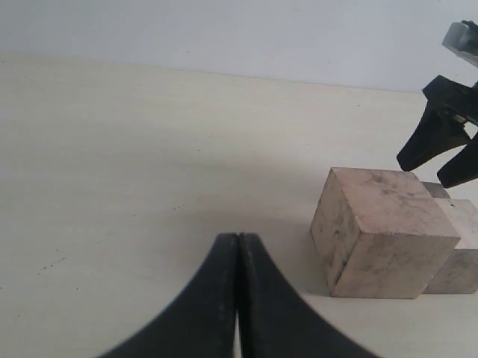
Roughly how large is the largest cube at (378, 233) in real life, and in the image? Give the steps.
Actual size ~ 12.9 cm
Endpoints: (310, 231), (459, 236)
Size in the image = sqrt((459 - 310)**2 + (236 - 231)**2) = 149 px
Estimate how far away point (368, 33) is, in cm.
62.4
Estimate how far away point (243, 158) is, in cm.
46.5
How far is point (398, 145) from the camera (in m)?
0.532
